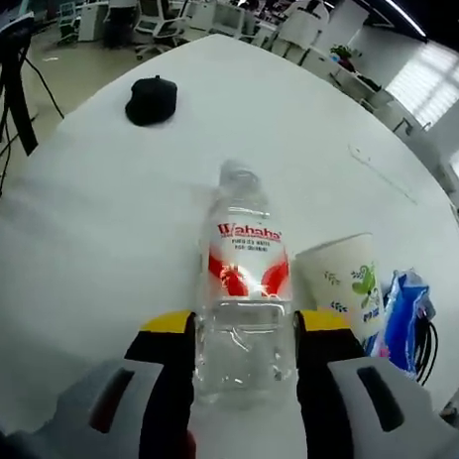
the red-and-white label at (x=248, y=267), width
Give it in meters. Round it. 0.04 m
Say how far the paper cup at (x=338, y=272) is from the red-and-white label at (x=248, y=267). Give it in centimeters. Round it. 7 cm
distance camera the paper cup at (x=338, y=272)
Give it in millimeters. 135 mm
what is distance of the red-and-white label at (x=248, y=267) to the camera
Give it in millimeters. 105 mm
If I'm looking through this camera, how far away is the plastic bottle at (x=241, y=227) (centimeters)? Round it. 12 cm
